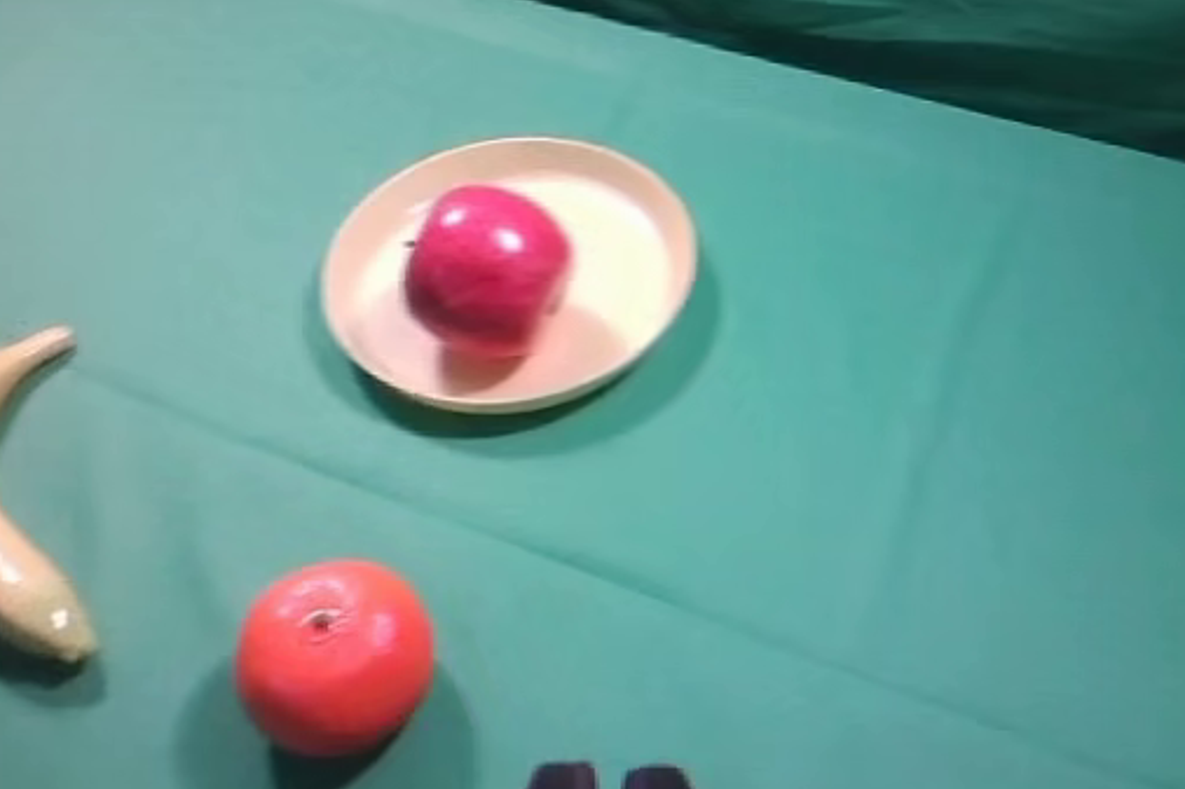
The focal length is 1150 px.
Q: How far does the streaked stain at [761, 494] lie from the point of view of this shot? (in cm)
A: Not in the image.
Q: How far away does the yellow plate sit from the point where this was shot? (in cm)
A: 57.7
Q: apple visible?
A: Yes.
